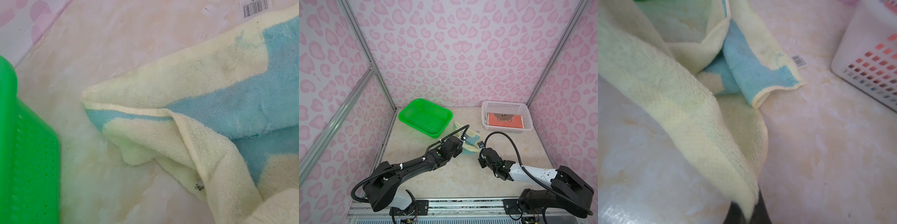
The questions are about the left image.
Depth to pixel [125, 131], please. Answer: 27 centimeters
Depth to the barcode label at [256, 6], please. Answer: 29 centimeters
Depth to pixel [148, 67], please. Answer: 33 centimeters
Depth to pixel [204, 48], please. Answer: 30 centimeters
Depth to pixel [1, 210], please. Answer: 21 centimeters
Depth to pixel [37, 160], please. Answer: 29 centimeters
